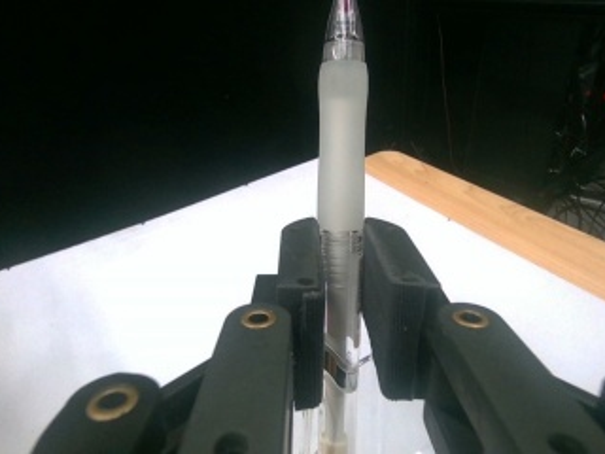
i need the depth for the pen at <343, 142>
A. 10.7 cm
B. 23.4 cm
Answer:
A
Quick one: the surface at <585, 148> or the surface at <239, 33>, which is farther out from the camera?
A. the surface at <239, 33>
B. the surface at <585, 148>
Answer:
B
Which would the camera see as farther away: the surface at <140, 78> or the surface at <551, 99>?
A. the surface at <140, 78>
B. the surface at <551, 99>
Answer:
B
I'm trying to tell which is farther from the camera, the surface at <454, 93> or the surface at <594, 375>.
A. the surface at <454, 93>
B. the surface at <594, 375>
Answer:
A
